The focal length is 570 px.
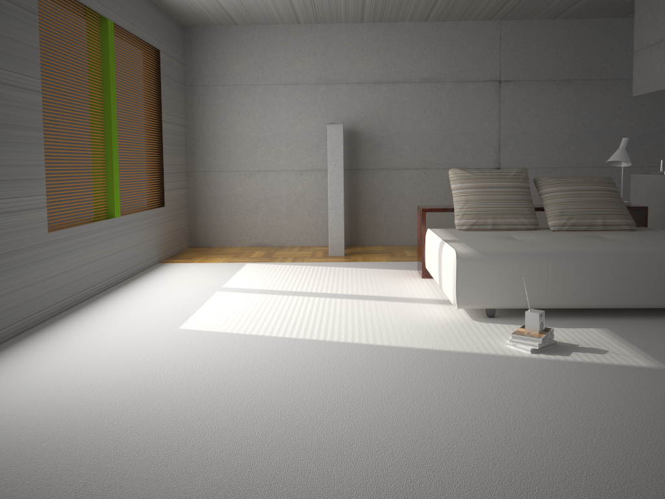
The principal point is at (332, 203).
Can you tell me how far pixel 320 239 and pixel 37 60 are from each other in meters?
4.73

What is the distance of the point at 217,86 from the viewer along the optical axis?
8.17 meters

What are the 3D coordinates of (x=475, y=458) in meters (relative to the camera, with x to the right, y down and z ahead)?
(0.56, 1.01, 2.27)

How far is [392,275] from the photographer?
6.01 meters

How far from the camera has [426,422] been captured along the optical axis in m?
2.59

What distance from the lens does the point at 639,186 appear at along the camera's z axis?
6.97 metres

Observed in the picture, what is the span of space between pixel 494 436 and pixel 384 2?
18.8 feet

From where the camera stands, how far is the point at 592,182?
18.4ft

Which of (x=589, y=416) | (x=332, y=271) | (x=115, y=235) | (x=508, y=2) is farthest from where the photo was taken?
(x=508, y=2)

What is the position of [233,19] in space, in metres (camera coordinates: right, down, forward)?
(-1.34, -2.49, 7.76)

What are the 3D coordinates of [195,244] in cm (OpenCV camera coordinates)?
(-199, 60, 833)

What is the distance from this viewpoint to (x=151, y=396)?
2.92 m

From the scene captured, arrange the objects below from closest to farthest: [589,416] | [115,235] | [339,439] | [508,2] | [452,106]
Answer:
[339,439] → [589,416] → [115,235] → [508,2] → [452,106]

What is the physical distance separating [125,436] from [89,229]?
3028mm

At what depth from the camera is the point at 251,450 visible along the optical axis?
235cm

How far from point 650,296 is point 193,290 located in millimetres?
3842

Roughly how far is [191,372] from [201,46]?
5.92 metres

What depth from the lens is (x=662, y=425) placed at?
8.33 ft

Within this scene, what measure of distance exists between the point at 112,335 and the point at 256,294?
4.85ft

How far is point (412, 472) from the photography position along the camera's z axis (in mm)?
2177

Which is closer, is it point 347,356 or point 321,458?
point 321,458

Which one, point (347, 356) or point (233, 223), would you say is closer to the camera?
point (347, 356)

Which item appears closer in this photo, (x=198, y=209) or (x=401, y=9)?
(x=401, y=9)
